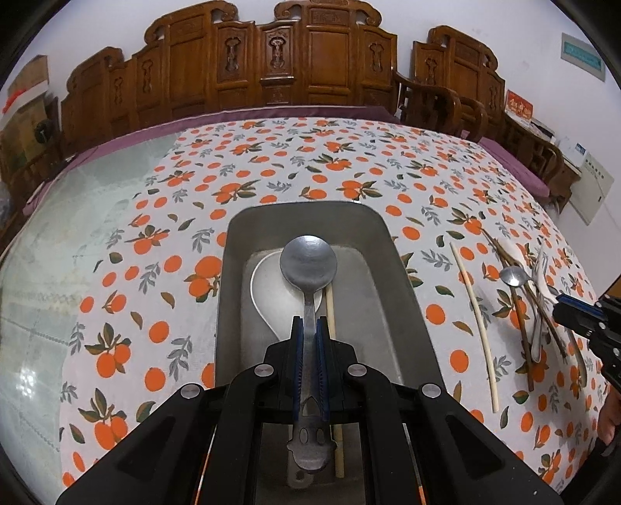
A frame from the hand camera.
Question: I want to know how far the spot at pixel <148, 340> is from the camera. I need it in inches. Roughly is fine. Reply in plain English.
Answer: Looking through the camera, the spot at pixel <148, 340> is about 6 in away.

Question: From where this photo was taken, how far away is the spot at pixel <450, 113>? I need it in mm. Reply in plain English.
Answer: The spot at pixel <450, 113> appears at a camera distance of 553 mm.

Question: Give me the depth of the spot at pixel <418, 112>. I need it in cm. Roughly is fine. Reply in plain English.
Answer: From the viewpoint of this photo, the spot at pixel <418, 112> is 74 cm away.

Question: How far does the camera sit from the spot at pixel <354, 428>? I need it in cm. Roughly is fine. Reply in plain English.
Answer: The distance from the camera to the spot at pixel <354, 428> is 13 cm.

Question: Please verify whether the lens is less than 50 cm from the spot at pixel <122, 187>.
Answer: yes

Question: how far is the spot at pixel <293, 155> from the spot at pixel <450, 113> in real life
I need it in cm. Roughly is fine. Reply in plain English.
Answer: The distance of the spot at pixel <450, 113> from the spot at pixel <293, 155> is about 60 cm.

